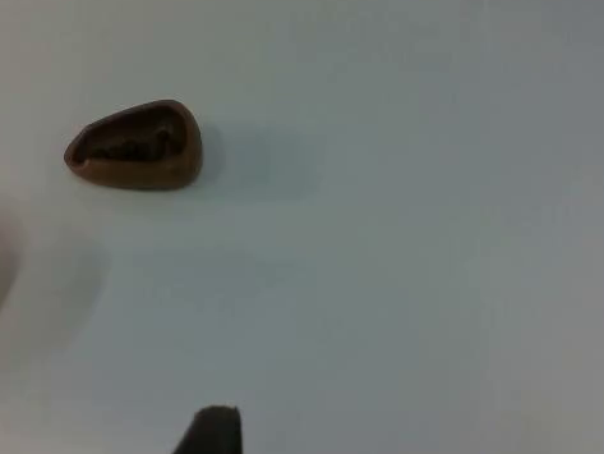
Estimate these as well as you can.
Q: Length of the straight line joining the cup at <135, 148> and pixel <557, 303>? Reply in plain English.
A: 0.29 metres
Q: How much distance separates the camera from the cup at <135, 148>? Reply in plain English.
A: Close to 0.54 metres.
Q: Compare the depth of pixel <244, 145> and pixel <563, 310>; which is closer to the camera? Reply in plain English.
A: Pixel <563, 310> is the nearer one.
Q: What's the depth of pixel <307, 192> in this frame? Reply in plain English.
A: 0.53 metres, roughly.
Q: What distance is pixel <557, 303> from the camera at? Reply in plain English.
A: Roughly 0.47 metres.
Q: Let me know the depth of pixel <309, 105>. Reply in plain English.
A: Roughly 0.60 metres from the viewpoint.
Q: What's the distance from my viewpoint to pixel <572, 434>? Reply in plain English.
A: That's 0.41 metres.
